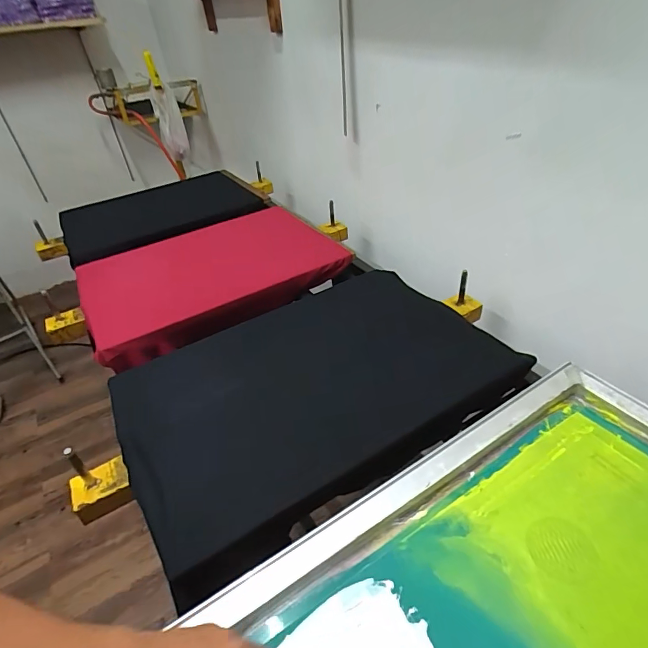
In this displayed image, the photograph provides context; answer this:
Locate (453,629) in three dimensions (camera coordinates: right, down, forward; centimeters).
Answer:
(12.7, 30.0, 41.2)

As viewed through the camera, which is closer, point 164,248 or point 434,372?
point 434,372

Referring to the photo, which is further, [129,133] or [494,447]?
[129,133]

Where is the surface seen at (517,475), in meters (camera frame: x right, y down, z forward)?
(0.248, 0.194, 0.539)

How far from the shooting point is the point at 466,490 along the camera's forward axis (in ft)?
1.73

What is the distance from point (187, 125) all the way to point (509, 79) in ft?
6.33

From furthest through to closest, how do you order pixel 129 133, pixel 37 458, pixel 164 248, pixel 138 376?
pixel 129 133
pixel 37 458
pixel 164 248
pixel 138 376

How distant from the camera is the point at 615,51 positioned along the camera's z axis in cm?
95.2

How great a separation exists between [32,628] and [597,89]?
1368mm

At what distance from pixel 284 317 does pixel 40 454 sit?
147.2 cm

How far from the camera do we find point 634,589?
427 mm

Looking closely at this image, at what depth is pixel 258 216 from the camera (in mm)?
1229

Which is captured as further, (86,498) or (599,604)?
(86,498)

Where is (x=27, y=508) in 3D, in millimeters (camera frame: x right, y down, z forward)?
(-1037, 645, 1470)

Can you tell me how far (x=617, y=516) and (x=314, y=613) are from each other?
14.32 inches

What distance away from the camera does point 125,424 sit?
26.15 inches

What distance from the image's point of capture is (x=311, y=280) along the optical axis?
1.01m

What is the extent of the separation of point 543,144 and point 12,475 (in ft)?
7.10

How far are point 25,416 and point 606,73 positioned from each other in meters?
2.37

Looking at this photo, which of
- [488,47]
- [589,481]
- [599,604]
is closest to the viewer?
[599,604]

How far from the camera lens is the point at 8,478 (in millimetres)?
1630

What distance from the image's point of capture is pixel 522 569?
451mm

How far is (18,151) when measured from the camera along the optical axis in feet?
7.21
